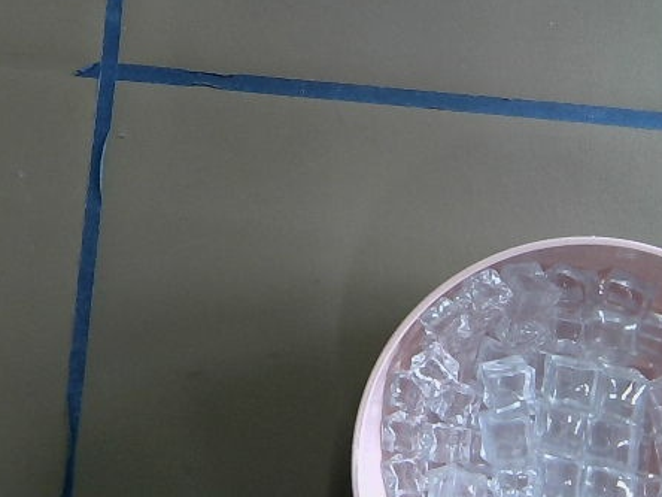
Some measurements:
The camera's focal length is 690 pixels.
**Question:** How far away does the spot at (603, 251) sit from the point where this was shot?
**Answer:** 31.2 cm

**Question:** Camera distance of the spot at (298, 230)?
**Answer:** 40.0 cm

**Question:** the depth at the spot at (12, 160)?
**Answer:** 40.3 cm

**Question:** Compute the norm of the vector from the spot at (443, 469) to the spot at (315, 260).
**Answer:** 13.2 cm

